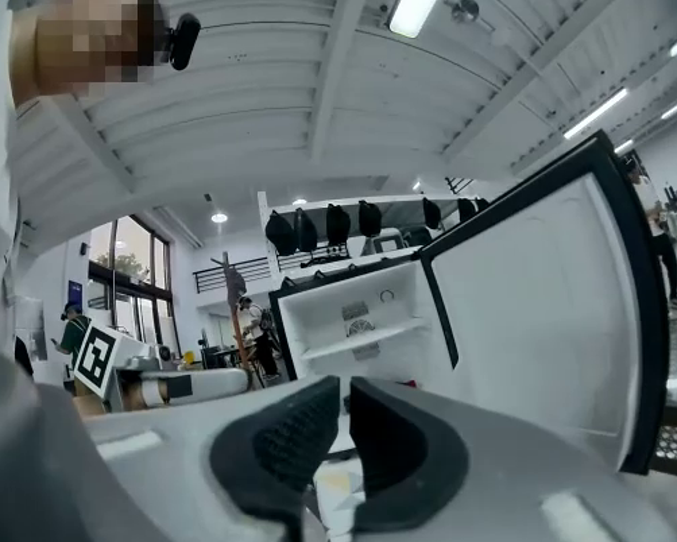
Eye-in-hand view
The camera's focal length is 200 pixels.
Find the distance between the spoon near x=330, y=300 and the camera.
There isn't a spoon in this view.
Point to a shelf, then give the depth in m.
x=371, y=336, 0.53 m
